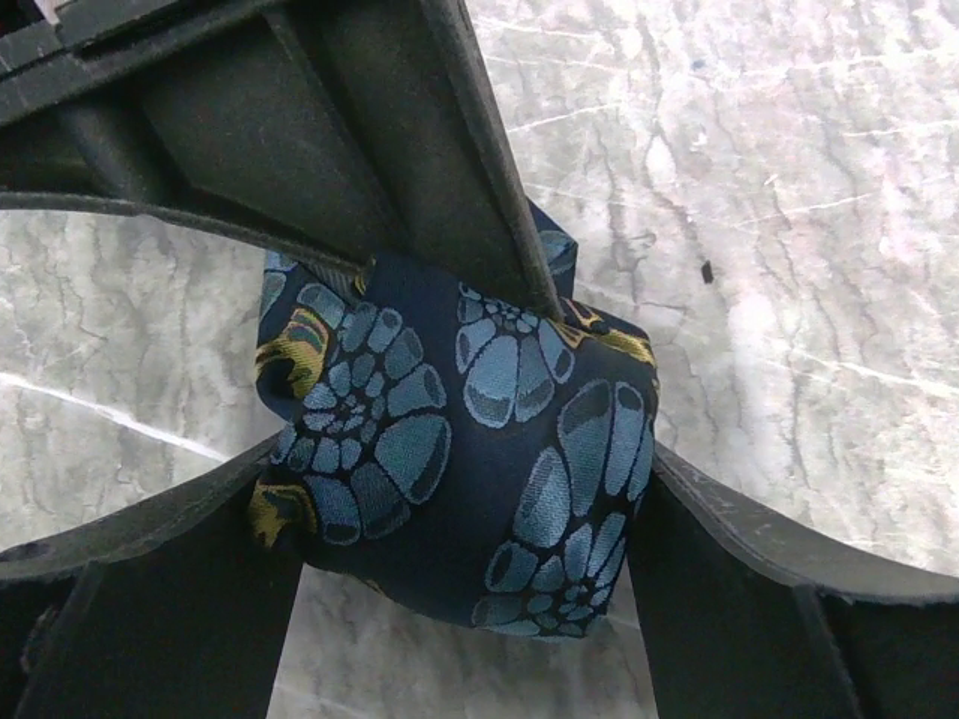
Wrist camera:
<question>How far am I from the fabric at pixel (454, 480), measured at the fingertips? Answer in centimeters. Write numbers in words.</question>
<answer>five centimetres</answer>
